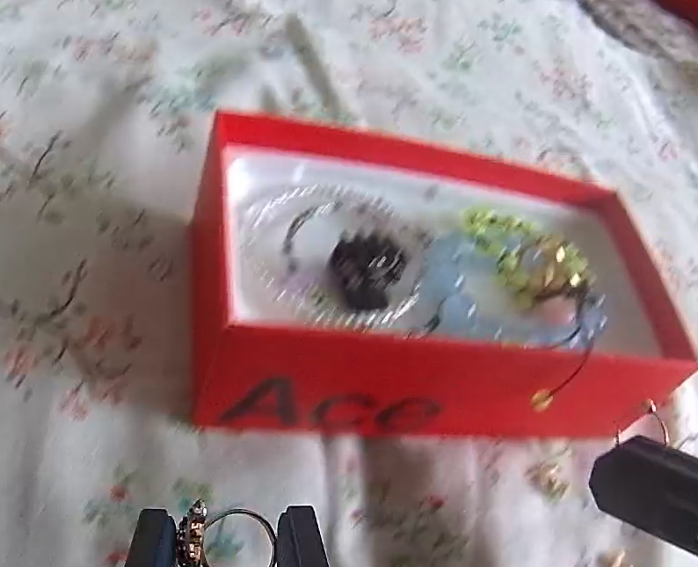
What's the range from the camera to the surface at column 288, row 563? 103 mm
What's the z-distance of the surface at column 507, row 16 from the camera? 495 mm
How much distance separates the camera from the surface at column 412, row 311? 212 mm
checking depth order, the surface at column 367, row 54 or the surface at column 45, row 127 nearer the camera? the surface at column 45, row 127
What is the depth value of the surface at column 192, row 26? 382 mm
